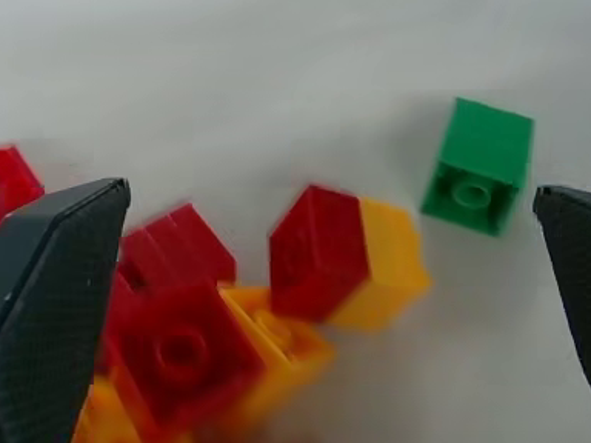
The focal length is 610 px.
What would you say the width of the green block located at 484,159 is (mm)? Just the number.
29

